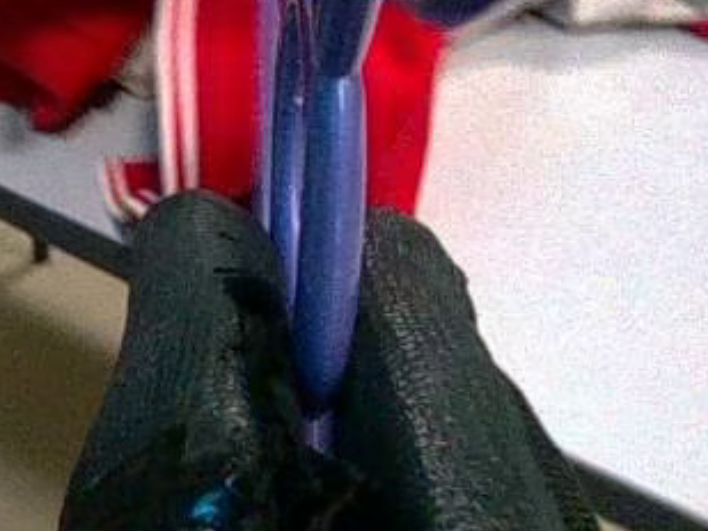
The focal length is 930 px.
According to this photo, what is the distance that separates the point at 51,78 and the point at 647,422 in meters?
0.224

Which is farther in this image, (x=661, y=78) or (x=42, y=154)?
(x=661, y=78)

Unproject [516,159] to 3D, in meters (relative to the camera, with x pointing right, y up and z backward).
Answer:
(0.060, 0.041, -0.362)

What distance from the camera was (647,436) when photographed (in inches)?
10.18

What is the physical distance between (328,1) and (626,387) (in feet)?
0.735

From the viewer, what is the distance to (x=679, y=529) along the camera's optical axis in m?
0.250

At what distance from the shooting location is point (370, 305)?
0.073 meters

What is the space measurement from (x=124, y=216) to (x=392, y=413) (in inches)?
9.67

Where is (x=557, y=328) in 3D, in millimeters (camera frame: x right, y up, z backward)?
(58, -17, -287)

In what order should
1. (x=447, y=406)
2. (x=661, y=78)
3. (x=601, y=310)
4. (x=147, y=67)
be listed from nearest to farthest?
(x=447, y=406) → (x=601, y=310) → (x=147, y=67) → (x=661, y=78)

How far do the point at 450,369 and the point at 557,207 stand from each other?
0.281m

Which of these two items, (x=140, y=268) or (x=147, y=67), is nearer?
(x=140, y=268)

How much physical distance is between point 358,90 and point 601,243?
0.266 m

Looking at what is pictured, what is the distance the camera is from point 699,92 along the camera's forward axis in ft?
1.440

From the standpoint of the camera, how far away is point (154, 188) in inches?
12.25

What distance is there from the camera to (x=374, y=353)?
0.070m

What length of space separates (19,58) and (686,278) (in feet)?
0.792

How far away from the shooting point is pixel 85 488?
6.1 centimetres

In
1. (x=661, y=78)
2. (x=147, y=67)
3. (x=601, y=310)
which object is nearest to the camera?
(x=601, y=310)

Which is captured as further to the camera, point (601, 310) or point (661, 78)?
point (661, 78)

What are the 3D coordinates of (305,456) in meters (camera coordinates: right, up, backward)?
(-0.003, -0.013, -0.064)

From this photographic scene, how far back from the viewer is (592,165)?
369 millimetres

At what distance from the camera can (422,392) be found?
66mm
